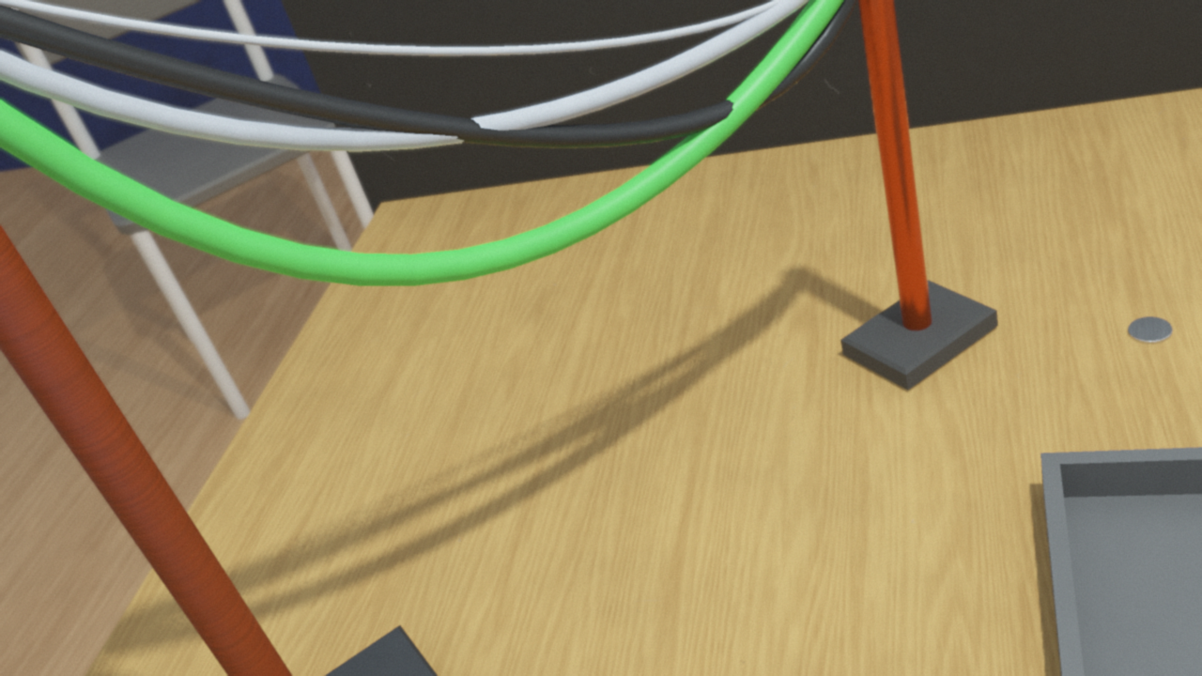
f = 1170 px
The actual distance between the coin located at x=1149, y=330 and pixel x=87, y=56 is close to 528 mm.
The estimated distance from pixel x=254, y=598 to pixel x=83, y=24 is 1924 mm.
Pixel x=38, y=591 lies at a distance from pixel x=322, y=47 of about 1911 mm.
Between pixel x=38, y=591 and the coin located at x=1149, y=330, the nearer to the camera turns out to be the coin located at x=1149, y=330.
